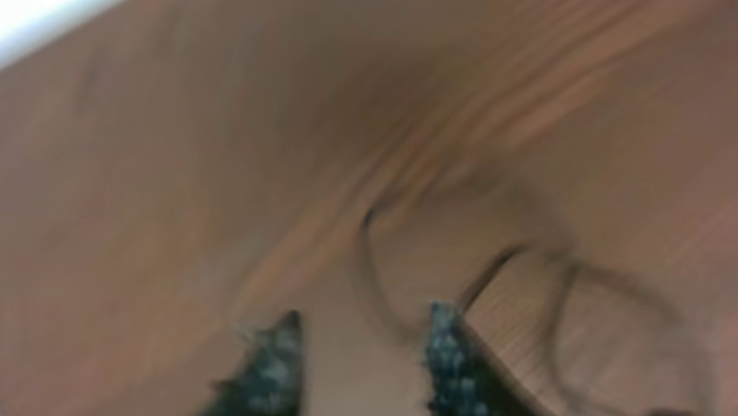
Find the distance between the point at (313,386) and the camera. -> 34.0 centimeters.
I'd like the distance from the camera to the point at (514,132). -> 37.9 centimeters.
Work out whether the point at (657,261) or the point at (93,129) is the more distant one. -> The point at (93,129).
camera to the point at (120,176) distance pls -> 39.7 centimeters.
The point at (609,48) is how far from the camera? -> 39.2 centimeters.
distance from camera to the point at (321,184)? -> 38.0 centimeters.
